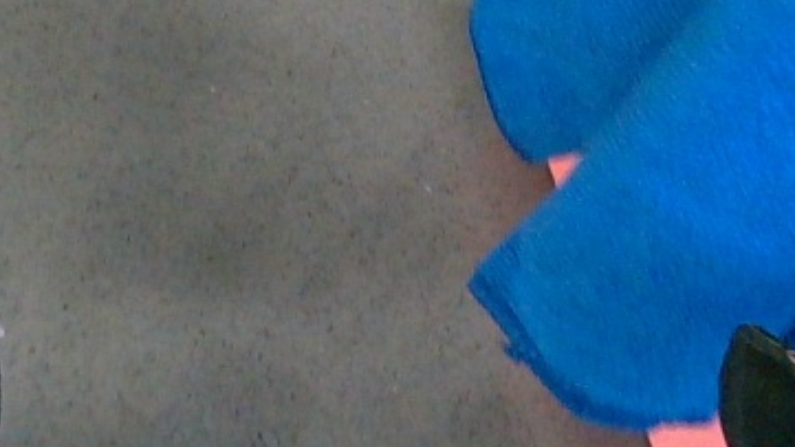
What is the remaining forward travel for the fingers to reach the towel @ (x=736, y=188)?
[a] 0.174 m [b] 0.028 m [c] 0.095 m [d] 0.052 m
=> c
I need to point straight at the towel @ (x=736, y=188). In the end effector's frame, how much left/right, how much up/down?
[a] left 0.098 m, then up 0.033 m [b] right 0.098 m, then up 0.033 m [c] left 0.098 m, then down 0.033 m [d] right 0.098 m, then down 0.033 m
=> d
